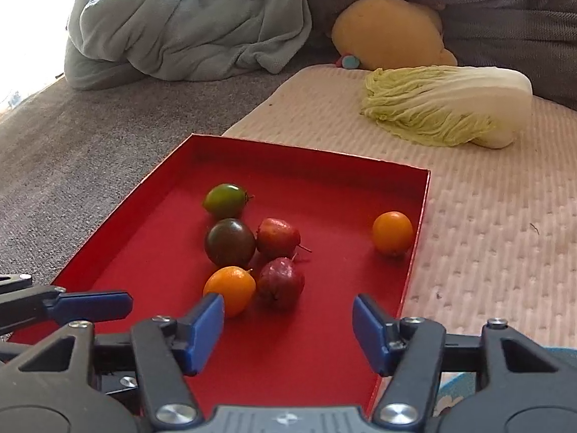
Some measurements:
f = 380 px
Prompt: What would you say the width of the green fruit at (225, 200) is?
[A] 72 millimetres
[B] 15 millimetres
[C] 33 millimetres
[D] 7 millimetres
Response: C

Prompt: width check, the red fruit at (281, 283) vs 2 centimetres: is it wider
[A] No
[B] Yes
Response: B

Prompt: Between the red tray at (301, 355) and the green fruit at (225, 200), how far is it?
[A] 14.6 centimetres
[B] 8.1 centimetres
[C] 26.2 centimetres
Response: A

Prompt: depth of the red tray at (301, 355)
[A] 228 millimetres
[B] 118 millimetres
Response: A

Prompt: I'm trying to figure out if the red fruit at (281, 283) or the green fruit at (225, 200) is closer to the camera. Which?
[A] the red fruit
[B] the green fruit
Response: A

